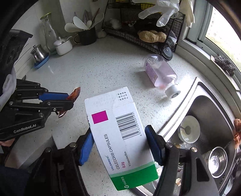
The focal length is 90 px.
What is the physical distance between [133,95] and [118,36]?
376mm

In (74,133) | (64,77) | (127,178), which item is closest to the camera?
(127,178)

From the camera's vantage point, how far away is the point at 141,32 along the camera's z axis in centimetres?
24.7

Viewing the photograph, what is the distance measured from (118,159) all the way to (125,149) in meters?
0.014

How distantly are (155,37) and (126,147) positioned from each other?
312mm

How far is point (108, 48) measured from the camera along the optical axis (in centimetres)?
33.9

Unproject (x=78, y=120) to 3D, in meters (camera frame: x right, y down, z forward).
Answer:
(-0.104, 0.044, 0.201)

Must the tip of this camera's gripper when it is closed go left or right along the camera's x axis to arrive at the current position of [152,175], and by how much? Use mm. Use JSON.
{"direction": "right", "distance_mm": 35}

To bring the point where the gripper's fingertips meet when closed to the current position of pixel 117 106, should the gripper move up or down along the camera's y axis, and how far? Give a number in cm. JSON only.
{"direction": "up", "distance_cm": 3.2}

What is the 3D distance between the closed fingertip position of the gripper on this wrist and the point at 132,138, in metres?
0.038

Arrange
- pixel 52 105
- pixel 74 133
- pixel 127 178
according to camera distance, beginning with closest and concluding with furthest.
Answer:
pixel 127 178 → pixel 52 105 → pixel 74 133

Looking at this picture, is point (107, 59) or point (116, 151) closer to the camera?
point (116, 151)

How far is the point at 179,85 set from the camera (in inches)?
9.40

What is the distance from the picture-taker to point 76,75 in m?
0.272

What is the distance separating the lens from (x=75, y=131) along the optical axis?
0.618 ft

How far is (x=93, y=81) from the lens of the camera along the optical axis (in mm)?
254

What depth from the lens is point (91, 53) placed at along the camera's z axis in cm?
32.7

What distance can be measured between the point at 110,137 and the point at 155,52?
1.076ft

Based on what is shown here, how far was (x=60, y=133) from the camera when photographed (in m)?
0.185

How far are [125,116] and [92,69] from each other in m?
0.243

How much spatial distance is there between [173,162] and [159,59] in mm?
253

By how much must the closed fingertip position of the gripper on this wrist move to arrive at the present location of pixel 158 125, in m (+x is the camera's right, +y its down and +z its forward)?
(0.083, 0.016, 0.059)

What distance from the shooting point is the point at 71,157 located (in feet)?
0.183

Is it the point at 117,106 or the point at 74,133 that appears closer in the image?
the point at 117,106

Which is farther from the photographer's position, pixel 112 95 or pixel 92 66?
pixel 92 66

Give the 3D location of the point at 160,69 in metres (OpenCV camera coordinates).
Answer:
(0.100, -0.087, 0.210)

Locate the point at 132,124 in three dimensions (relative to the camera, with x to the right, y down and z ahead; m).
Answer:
(0.012, 0.024, 0.096)
